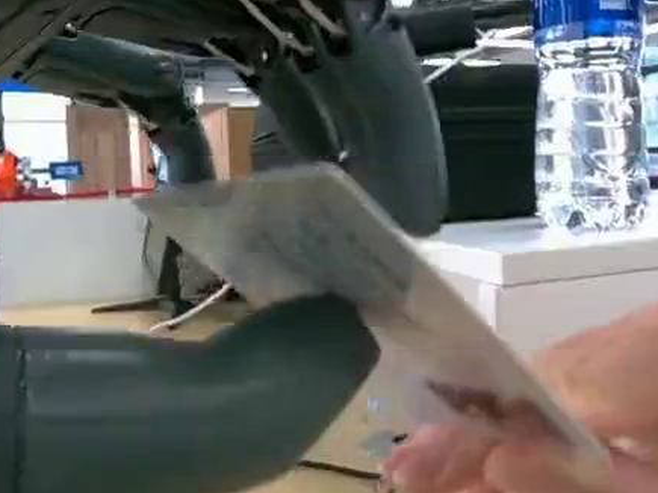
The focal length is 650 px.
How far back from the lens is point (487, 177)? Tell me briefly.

Point (487, 177) is at a depth of 0.436 metres.

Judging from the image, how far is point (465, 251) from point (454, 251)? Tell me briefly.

The estimated distance from point (454, 251) to point (465, 251) is 0.008 metres.

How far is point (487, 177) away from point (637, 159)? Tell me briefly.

Straight-line distance, point (487, 177) to point (637, 159): 0.113 metres.

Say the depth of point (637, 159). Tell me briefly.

The camera sees point (637, 159) at a depth of 0.339 metres.

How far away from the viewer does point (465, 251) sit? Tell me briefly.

Point (465, 251) sits 0.314 metres from the camera.

